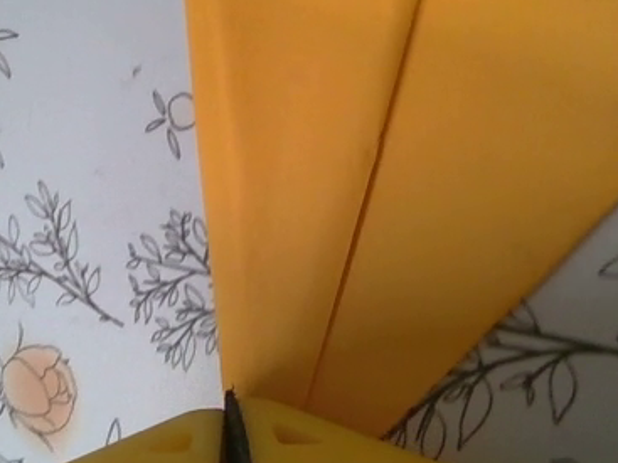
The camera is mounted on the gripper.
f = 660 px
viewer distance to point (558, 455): 7.9 centimetres
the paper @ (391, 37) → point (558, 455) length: 5.2 centimetres
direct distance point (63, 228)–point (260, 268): 4.2 centimetres
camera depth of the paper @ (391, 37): 8.0 centimetres
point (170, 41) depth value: 9.9 centimetres
